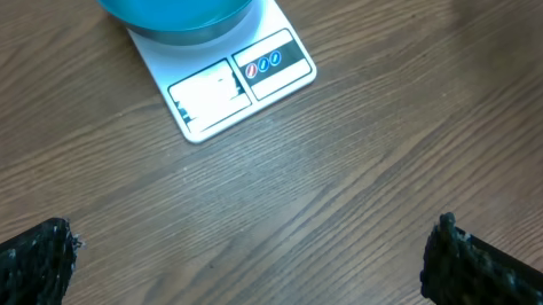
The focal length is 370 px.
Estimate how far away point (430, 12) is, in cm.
43.4
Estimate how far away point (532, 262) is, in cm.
35.4
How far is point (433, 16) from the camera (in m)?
0.432
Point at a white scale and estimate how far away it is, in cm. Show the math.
Pixel: (225, 77)
Edge pixels: (159, 89), (287, 21)
Span in pixels = √((287 - 159)² + (89 - 21)²) = 145 px
True span ≈ 15.1 cm
Depth = focal length × true span / span in pixels = 370 × 15.1 / 145 = 38.5 cm
